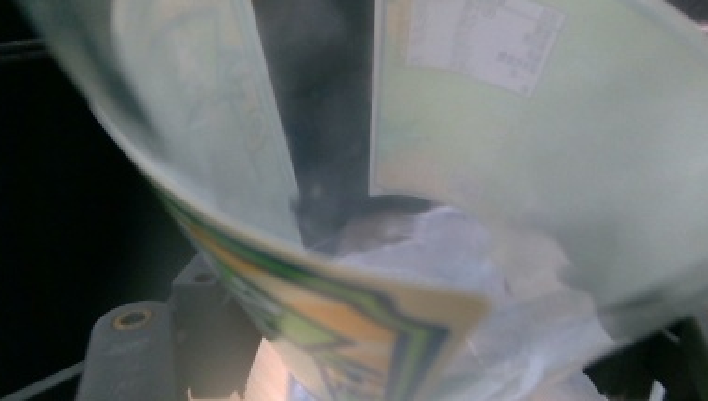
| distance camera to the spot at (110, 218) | 1126 millimeters |
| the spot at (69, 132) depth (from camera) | 1022 millimeters |
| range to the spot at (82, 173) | 1059 millimeters |
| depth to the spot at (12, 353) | 1050 millimeters |
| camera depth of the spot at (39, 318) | 1071 millimeters |
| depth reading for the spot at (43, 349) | 1092 millimeters |
